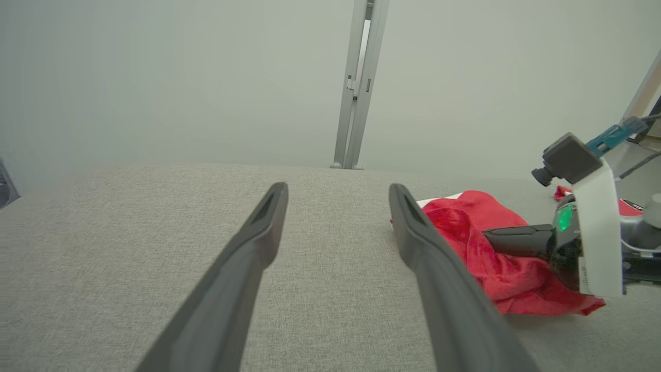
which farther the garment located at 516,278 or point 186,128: Point 186,128.
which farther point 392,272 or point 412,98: Point 412,98.
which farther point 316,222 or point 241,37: Point 241,37.
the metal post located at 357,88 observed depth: 0.697m.
